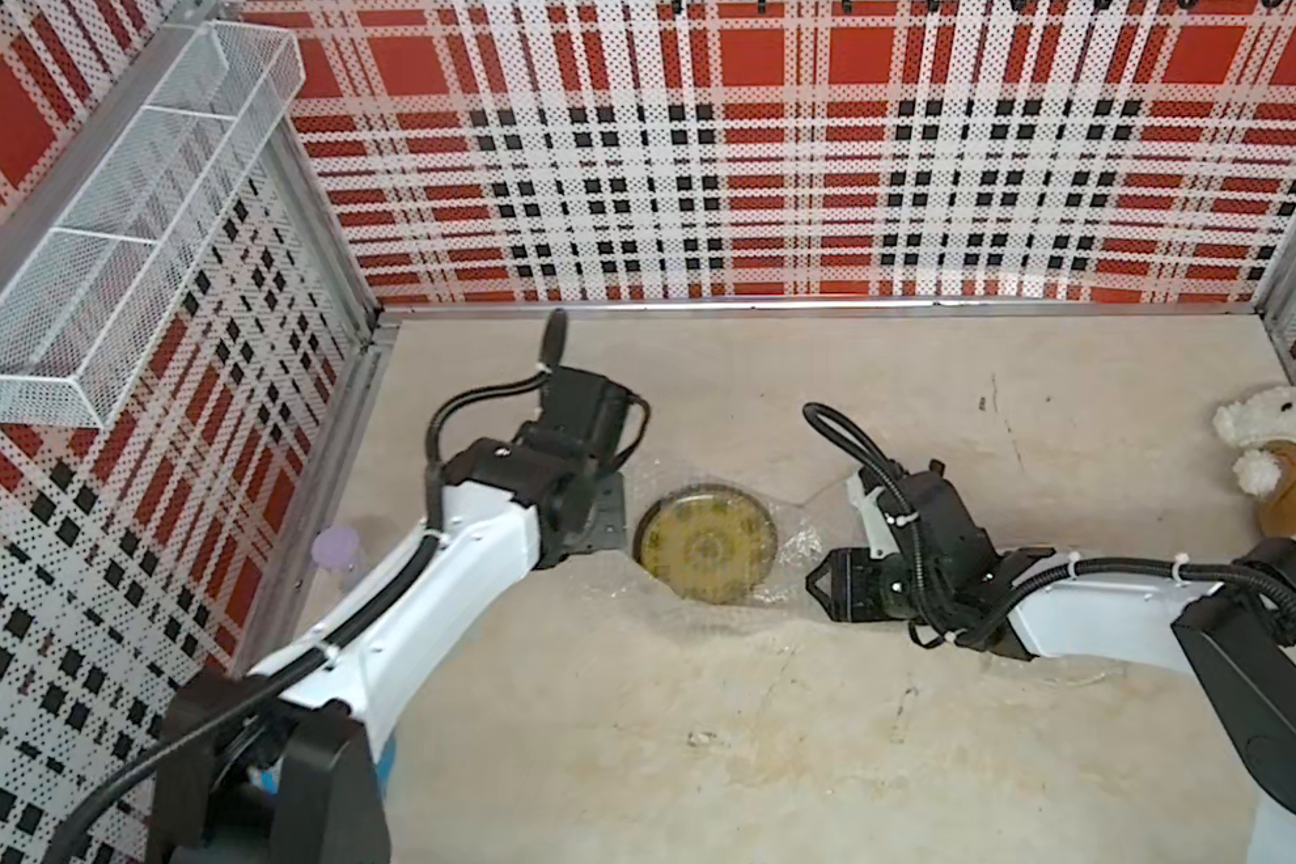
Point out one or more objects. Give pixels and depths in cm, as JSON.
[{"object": "clear bubble wrap sheet", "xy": [720, 710], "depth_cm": 90.3}, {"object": "white wire mesh shelf", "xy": [162, 180], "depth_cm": 81.5}]
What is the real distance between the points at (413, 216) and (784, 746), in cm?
76.1
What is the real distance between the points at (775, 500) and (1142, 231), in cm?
58.9
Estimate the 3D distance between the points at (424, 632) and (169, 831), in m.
0.136
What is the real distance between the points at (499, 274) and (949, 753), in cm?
80.7
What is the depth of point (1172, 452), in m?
1.091
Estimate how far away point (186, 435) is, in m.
0.916
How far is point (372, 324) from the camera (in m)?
1.255
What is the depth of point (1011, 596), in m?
0.677
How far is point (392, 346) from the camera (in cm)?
120.8
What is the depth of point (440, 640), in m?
0.525
